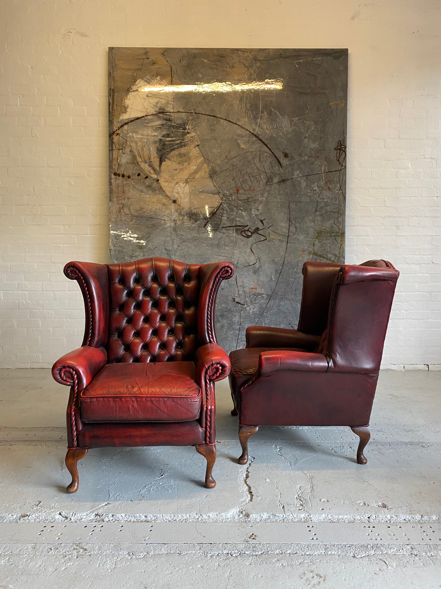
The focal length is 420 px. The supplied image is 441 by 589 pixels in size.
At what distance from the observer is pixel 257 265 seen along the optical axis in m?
3.72

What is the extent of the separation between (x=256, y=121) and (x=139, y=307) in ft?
6.87

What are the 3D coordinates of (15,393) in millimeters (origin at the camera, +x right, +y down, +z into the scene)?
(-1562, 750, 3172)

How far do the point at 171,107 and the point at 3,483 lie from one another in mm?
3084

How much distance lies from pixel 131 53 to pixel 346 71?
6.12ft

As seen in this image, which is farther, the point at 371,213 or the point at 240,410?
the point at 371,213

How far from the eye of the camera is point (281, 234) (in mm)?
3699

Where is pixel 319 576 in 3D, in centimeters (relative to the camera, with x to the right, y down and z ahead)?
(33, 95, 140)

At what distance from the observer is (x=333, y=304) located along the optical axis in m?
2.07

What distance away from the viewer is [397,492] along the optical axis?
1.88 m

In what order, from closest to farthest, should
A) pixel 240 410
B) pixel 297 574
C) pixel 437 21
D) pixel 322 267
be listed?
1. pixel 297 574
2. pixel 240 410
3. pixel 322 267
4. pixel 437 21

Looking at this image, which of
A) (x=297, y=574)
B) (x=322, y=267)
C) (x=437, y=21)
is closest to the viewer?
(x=297, y=574)

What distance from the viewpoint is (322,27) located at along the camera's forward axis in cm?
363

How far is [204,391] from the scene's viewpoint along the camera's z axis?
1938mm

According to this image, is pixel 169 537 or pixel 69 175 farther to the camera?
pixel 69 175

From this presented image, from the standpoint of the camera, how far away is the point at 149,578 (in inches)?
54.7

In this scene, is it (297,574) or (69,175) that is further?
(69,175)

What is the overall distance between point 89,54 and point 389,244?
10.3 ft

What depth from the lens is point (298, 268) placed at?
12.2 ft

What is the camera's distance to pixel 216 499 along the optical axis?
6.00 ft

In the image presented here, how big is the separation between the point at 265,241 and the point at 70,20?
254cm

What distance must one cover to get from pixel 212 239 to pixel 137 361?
61.9 inches

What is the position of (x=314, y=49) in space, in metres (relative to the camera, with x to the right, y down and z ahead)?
(0.82, -2.13, 3.62)
